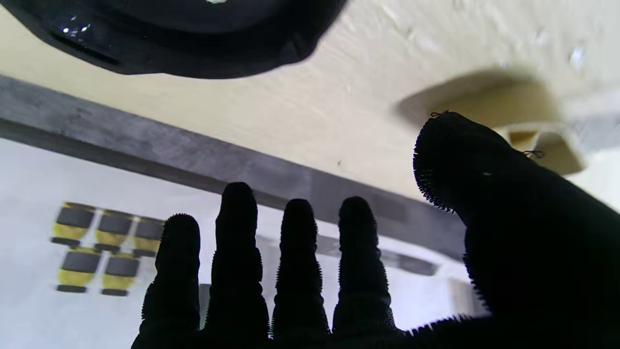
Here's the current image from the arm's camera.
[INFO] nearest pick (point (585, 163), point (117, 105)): point (585, 163)
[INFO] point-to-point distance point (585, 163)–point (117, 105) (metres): 0.556
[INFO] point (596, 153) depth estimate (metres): 0.333
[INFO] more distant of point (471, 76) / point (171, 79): point (171, 79)
